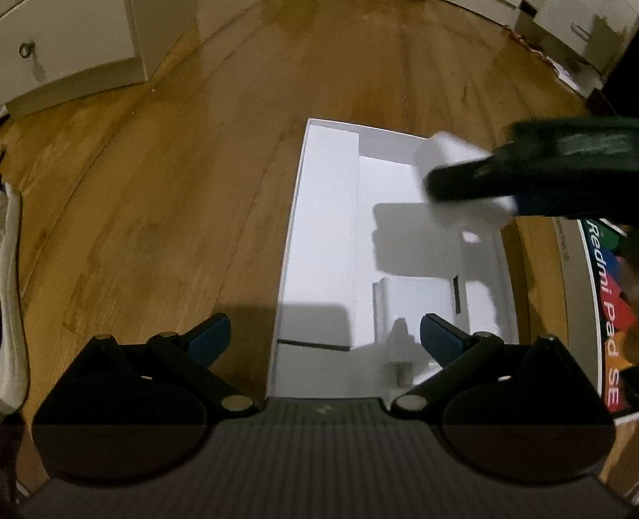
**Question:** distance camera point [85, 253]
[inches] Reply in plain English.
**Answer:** The distance between the lens and point [85, 253] is 7.0 in.

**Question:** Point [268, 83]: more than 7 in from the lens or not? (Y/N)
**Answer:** Y

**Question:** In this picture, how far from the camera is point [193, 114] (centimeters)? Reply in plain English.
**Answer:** The camera sees point [193, 114] at a depth of 26.0 cm.

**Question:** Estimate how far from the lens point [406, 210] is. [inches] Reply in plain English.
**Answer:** The camera is separated from point [406, 210] by 9.8 in.

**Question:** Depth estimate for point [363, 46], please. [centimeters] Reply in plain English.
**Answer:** Looking through the camera, point [363, 46] is about 40.2 cm away.

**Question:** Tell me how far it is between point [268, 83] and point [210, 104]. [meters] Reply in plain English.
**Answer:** The direct distance between point [268, 83] and point [210, 104] works out to 0.075 m.

